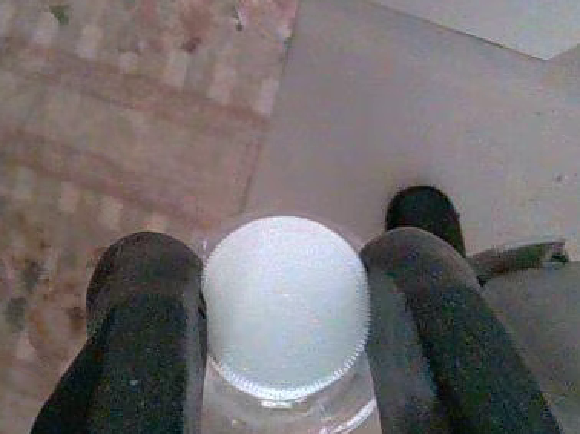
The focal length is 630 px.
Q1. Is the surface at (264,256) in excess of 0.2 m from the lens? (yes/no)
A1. No.

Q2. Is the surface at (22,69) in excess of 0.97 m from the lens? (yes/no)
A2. No.

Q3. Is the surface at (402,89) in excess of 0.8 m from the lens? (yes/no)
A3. No.

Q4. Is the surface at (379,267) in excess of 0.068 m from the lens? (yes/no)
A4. Yes.

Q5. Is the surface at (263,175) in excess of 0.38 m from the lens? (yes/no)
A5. Yes.

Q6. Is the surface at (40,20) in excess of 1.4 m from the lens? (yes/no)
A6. No.

